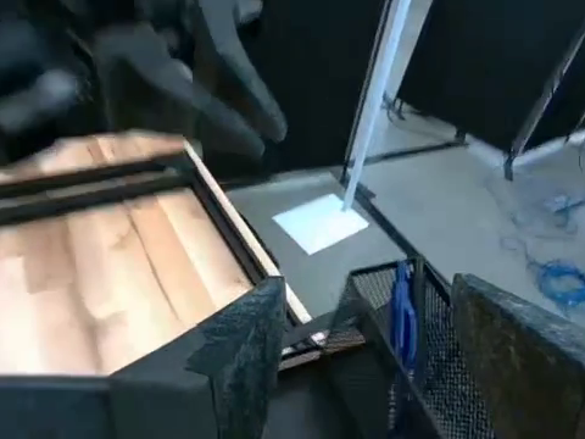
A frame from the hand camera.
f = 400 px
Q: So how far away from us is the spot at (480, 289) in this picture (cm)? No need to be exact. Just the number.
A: 9
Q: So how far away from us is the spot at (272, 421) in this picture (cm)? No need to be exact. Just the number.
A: 24
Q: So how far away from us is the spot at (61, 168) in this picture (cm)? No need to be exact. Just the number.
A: 64
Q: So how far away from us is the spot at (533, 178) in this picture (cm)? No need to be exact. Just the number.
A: 226
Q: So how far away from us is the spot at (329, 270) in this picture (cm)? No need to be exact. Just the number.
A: 153
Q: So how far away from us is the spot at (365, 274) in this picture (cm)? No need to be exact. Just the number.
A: 22
